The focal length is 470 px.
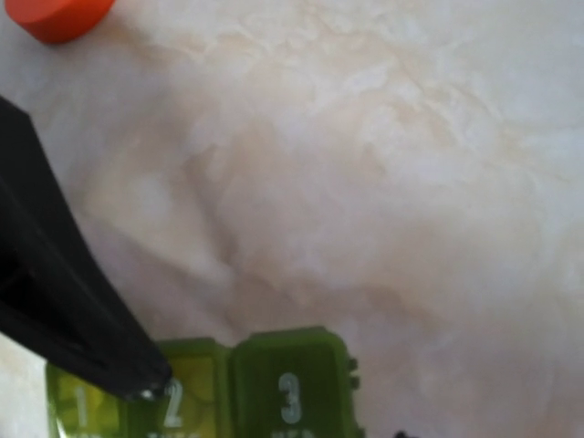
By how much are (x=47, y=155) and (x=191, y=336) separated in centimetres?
9.3

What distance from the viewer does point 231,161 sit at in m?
0.15

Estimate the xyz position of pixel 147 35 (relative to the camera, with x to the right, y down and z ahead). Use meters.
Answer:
(-0.054, -0.072, 0.170)

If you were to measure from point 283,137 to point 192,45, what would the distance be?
0.05 m

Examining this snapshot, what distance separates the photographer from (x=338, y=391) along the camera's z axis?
10.5cm

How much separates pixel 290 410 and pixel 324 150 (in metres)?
0.08

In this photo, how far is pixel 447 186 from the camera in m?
0.13

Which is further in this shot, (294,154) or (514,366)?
(294,154)

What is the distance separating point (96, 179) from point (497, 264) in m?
0.14

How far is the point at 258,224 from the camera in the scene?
144mm

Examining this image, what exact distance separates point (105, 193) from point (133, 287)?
0.04 metres

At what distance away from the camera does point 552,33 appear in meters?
0.13

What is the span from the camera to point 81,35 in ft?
0.59

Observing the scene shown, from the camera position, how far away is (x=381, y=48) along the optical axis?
14.6cm

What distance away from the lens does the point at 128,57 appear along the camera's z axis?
170 millimetres

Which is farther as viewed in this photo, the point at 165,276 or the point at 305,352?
the point at 165,276

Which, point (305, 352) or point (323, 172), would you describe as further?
point (323, 172)

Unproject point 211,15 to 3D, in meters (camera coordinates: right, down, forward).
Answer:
(-0.029, -0.076, 0.165)

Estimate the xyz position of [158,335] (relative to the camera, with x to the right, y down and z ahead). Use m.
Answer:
(-0.042, 0.037, 0.145)

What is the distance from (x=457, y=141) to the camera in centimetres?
13.5

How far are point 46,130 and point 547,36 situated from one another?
187 mm
